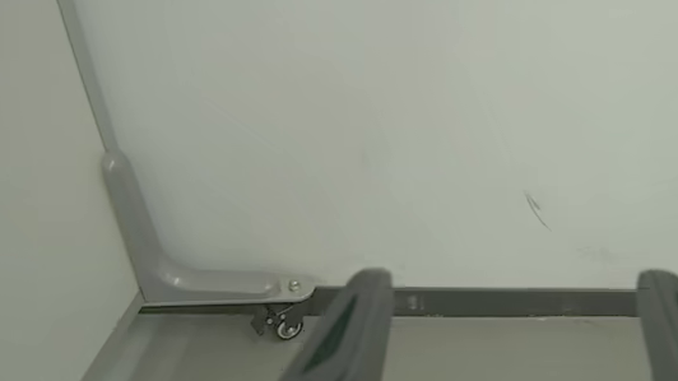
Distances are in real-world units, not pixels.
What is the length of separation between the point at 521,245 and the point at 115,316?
48.6cm

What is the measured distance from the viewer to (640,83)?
650 millimetres

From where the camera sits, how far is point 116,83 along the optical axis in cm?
78.9

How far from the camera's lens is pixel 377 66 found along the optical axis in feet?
2.341

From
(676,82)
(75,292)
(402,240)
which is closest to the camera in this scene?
(676,82)

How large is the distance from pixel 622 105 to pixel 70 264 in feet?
2.002

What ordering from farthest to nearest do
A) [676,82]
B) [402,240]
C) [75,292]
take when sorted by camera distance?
[402,240]
[75,292]
[676,82]

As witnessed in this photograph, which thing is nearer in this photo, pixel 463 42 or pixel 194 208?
pixel 463 42

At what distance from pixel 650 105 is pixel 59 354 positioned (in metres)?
0.671

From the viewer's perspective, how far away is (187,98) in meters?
0.780

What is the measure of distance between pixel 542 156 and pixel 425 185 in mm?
149

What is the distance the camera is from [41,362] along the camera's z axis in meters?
0.661

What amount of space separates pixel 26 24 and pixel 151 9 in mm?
114

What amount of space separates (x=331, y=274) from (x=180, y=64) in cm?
30.7

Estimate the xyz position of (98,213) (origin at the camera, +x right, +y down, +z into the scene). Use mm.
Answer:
(-252, 28, 777)

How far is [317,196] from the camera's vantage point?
80.9 centimetres

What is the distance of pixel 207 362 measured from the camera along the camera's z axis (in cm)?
83.8

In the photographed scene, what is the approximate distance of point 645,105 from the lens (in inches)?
25.98

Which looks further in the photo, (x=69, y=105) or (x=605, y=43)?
(x=69, y=105)

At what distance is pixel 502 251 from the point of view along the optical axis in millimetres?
799

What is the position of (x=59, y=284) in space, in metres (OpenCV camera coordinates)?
(-0.265, 0.096, 0.700)

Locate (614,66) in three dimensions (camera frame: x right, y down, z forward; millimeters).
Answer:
(299, -141, 649)

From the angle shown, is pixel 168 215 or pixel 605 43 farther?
pixel 168 215
